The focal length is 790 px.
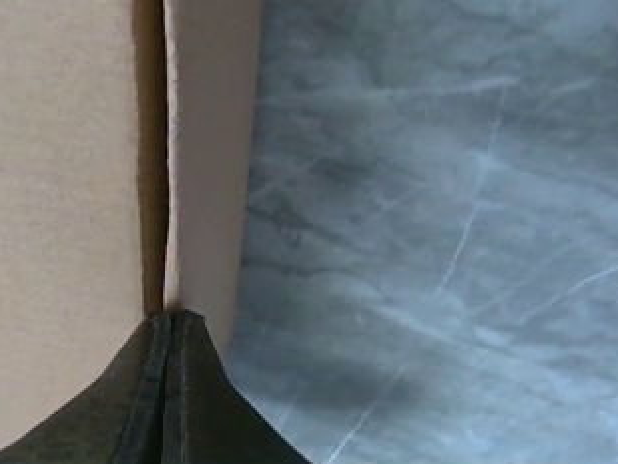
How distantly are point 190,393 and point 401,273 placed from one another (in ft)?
0.408

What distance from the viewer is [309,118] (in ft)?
0.619

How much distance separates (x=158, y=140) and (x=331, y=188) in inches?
3.06

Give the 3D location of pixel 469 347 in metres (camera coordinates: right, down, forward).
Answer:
(0.045, 0.033, 0.231)

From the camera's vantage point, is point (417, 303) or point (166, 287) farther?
point (417, 303)

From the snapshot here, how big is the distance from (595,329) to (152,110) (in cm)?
14.2

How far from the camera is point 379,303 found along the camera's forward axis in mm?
227

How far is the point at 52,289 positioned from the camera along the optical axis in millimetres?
151

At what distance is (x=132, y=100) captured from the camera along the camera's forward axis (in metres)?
0.124

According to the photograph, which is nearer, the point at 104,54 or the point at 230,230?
the point at 104,54

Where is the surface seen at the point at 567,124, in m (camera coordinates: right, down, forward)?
(0.055, -0.023, 0.177)

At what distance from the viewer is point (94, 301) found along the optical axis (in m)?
0.150

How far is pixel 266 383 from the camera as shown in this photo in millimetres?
264

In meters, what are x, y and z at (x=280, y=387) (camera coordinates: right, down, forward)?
(-0.010, 0.052, 0.264)

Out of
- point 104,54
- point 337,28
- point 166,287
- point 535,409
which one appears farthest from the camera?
point 535,409

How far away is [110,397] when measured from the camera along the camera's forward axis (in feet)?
0.319

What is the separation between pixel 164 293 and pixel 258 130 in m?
0.059

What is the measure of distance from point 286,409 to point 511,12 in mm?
159

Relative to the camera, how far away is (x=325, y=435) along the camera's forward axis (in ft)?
0.909

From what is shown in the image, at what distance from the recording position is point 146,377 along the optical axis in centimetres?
10.5

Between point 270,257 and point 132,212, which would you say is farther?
point 270,257

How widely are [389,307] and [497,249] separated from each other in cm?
3.7

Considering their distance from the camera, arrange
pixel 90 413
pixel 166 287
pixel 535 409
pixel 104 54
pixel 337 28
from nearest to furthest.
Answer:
pixel 90 413
pixel 104 54
pixel 166 287
pixel 337 28
pixel 535 409
